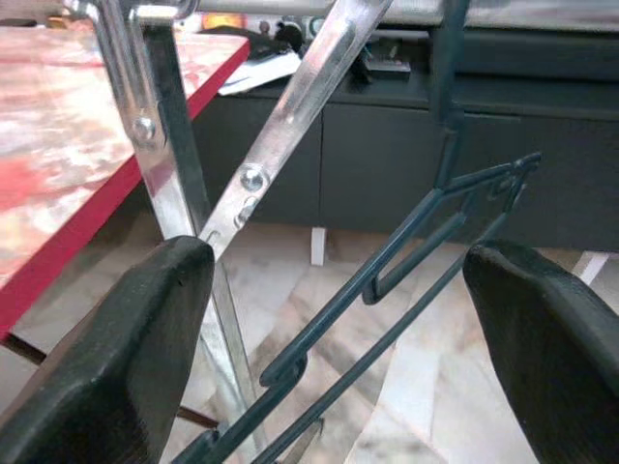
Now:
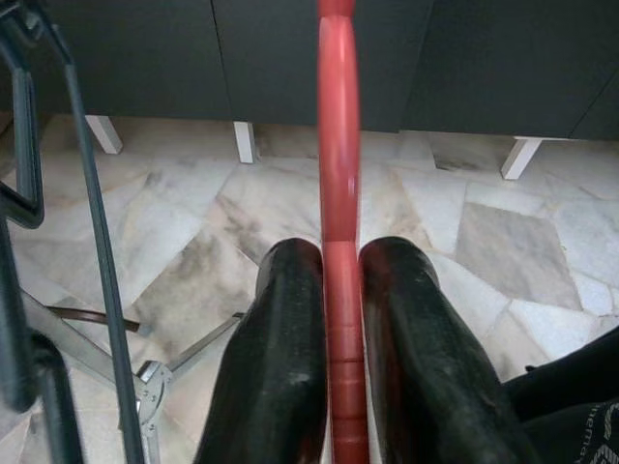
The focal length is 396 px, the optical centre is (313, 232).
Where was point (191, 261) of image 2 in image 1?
[266, 360]
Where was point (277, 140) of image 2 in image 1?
[344, 246]
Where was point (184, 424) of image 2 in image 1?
out of view
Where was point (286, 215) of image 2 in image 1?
[357, 317]
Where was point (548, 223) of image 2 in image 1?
out of view
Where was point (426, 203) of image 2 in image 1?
hidden
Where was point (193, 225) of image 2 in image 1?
[268, 323]
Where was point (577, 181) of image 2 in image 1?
out of view
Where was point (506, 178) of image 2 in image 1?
hidden
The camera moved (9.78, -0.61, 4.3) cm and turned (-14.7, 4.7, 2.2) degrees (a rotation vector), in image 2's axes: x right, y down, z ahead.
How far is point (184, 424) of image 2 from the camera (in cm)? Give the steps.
Same point in image 1: out of view, so can't triangulate
Estimated depth: about 72.2 cm
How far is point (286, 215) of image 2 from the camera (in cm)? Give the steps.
Same point in image 1: (357, 317)
Lens distortion: small
Without the rotation = (357, 317) rotated by (14.7, -4.7, -2.2) degrees = (325, 213)
Parallax in x = 325 - 286 = 39 px
Pixels from centre = 325 - 313 = 12 px
Depth = (focal length * move right - pixels from centre * move ahead) / parallax = (396 * 9.78 - 12 * 4.3) / 39 = (3872.88 - 51.6) / 39 = 3821.28 / 39 = 98.0 cm
